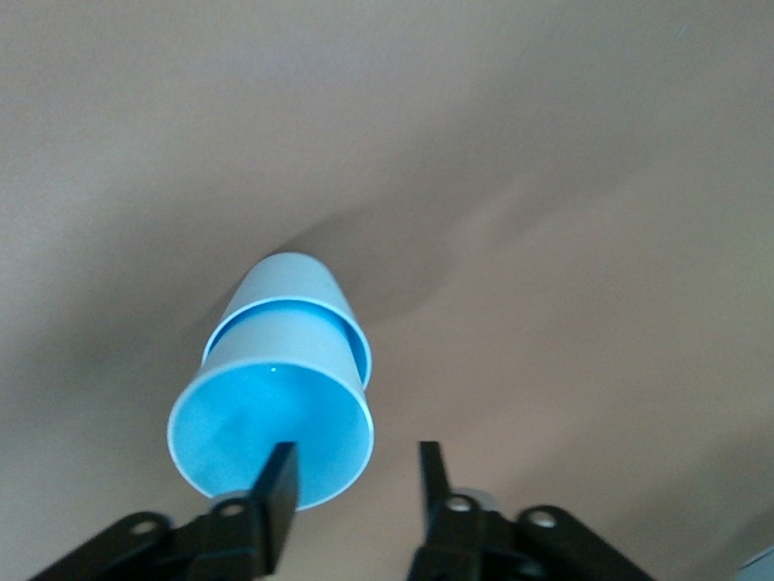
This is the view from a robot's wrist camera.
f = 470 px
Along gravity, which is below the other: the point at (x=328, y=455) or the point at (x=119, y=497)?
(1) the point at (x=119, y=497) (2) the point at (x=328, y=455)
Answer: 1
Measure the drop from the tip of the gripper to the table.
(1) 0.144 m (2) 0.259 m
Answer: 1
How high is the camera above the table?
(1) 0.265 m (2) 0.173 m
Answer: 1
